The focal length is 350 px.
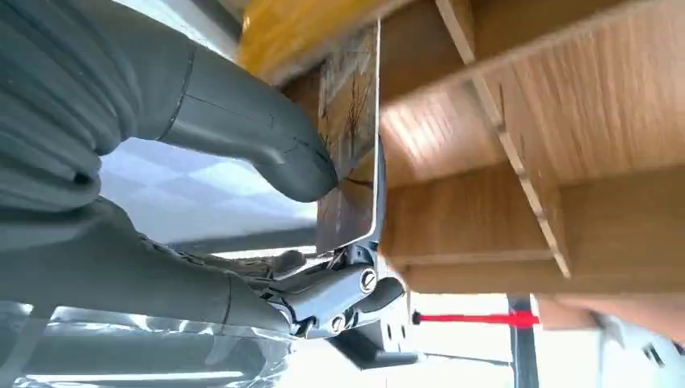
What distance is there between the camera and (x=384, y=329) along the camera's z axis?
118.5 centimetres

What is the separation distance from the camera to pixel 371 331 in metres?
1.194

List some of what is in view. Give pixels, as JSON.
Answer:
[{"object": "card", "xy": [352, 153]}]

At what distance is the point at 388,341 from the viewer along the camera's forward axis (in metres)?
1.178

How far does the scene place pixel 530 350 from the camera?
2.903m

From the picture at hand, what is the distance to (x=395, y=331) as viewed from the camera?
4.077 ft
